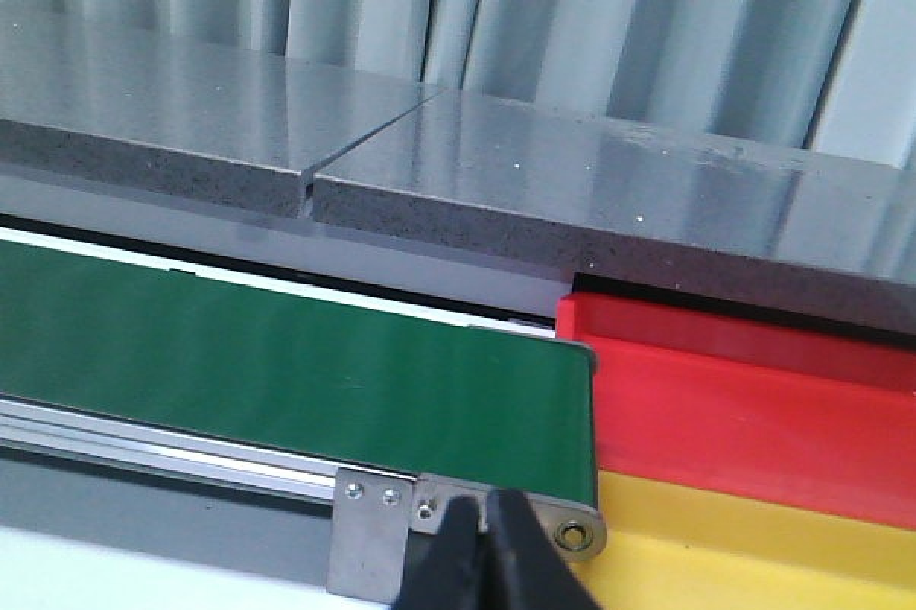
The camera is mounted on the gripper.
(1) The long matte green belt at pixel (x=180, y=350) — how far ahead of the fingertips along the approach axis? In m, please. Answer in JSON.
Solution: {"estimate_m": 0.249}
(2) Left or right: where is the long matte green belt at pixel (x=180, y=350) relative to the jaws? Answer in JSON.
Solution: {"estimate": "left"}
